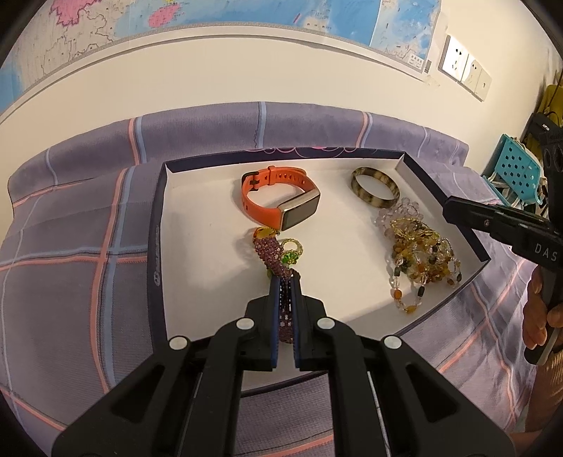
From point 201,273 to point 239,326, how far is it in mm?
76

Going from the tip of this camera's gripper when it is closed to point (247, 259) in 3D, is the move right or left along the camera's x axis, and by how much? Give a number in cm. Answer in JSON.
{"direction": "left", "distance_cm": 2.5}

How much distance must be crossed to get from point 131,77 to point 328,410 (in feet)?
1.221

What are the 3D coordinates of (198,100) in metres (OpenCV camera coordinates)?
(-0.108, -0.162, 0.227)

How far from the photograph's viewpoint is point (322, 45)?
0.686 ft

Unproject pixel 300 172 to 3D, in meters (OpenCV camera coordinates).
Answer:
(0.017, -0.051, 0.199)

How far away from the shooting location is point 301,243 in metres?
0.170

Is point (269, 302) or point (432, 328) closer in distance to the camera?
point (269, 302)

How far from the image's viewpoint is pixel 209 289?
0.135 m

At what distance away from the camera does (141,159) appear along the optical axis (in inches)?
9.12

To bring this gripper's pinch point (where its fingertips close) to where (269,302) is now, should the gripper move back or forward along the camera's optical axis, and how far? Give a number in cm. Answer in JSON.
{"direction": "back", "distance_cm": 3.5}

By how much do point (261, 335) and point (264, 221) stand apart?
10.4 cm

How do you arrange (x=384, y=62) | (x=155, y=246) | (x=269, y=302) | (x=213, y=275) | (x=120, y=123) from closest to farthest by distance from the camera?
(x=269, y=302), (x=155, y=246), (x=213, y=275), (x=120, y=123), (x=384, y=62)

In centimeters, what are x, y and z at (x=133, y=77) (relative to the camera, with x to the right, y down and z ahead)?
(-18.3, -18.4, 16.8)

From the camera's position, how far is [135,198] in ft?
0.562

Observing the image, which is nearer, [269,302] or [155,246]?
[269,302]

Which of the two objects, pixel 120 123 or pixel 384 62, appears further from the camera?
pixel 384 62

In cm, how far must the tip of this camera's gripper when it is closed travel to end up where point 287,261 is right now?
2.2

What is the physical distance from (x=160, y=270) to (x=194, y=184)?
10.0 centimetres

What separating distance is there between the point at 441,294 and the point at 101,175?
37.8cm

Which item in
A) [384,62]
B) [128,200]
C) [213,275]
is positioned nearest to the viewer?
[213,275]

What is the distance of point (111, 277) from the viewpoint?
122 mm

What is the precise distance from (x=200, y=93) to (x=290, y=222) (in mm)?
205

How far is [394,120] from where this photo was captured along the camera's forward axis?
12.47 inches

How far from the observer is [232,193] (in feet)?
0.631

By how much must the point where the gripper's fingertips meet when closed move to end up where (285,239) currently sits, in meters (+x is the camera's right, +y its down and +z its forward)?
(0.002, -0.025, 0.039)

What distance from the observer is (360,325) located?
133 mm
